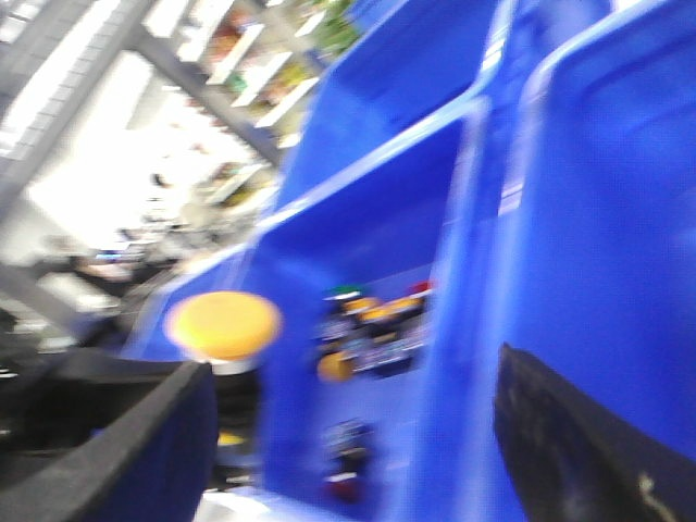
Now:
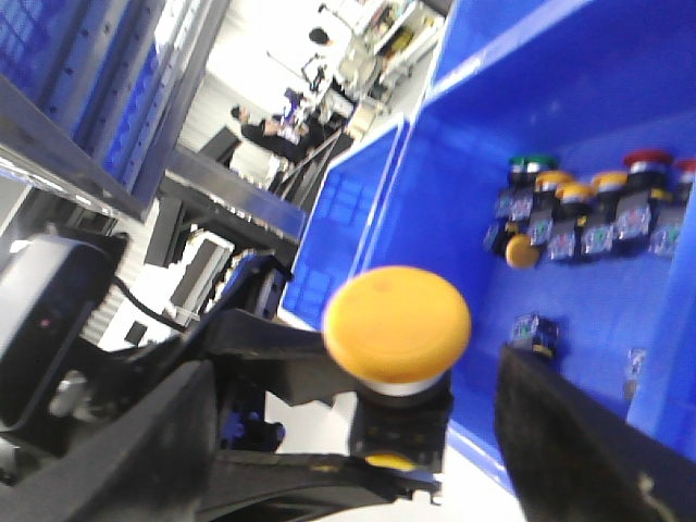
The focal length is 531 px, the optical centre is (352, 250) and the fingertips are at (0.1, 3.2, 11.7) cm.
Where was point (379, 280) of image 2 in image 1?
[214, 298]
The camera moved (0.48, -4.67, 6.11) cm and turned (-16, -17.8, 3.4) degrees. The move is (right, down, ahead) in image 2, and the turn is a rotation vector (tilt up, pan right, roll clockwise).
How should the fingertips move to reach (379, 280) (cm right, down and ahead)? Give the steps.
Match in image 1: (214, 298)
Lens distortion: small
Corrected for the turn = (214, 298) rotated by (16, 17.8, -3.4) degrees = (381, 151)
Shift in y = 151 − 280 = -129 px
Pixels from centre = 151 − 250 = -99 px
Depth = (focal length × move down − pixels from centre × move ahead) ÷ shift = (531 × (-4.67) − (-99) × 6.11) ÷ (-129) = (-2479.77 − (-604.89)) ÷ (-129) = -1874.88 ÷ (-129) = 14.5 cm
Right of the camera = (x − centre x) × depth ÷ focal length = (379 − 352) × 14.5 ÷ 531 = 0.7 cm
Down from the camera = (y − centre y) × depth ÷ focal length = (280 − 250) × 14.5 ÷ 531 = 0.8 cm
Offset = (right, down, depth) − fingertips = (0.7, 0.8, 14.5) − (0.1, 3.2, 11.7) = (0.6, -2.4, 2.8) cm
If I closed now, would that point be between the fingertips? no
